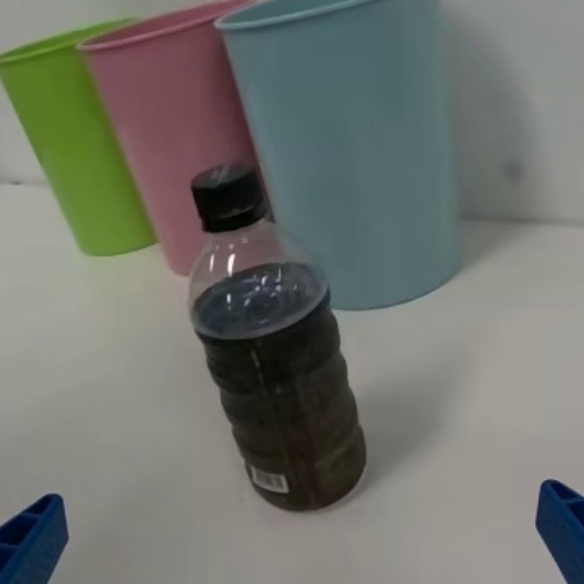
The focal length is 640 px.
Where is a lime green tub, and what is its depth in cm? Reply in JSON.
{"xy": [77, 135], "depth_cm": 65.6}
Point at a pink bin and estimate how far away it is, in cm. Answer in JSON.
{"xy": [179, 125], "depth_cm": 55.0}
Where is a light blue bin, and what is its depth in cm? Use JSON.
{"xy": [352, 125], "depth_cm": 43.3}
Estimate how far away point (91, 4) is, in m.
0.743
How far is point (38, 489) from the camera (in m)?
0.417
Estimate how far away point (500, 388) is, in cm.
40.1
